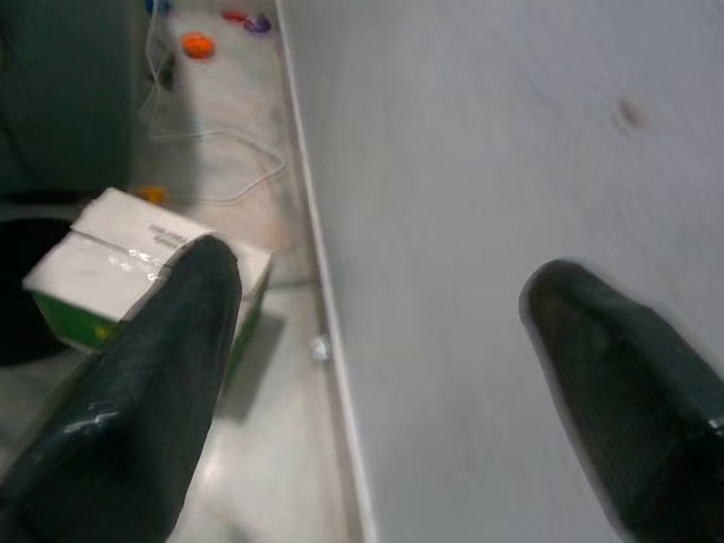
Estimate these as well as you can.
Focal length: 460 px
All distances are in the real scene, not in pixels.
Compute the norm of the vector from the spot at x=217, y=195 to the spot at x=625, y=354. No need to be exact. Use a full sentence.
The segment joining the spot at x=217, y=195 and the spot at x=625, y=354 has a length of 40 inches.
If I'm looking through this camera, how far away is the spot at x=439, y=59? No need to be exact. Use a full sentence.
In this image, the depth of the spot at x=439, y=59 is roughly 16 inches.
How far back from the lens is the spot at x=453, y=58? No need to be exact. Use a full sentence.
The camera sees the spot at x=453, y=58 at a depth of 15 inches.
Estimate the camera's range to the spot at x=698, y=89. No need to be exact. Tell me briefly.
The depth of the spot at x=698, y=89 is 8 inches.
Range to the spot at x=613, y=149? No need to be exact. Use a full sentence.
The spot at x=613, y=149 has a depth from the camera of 9 inches.
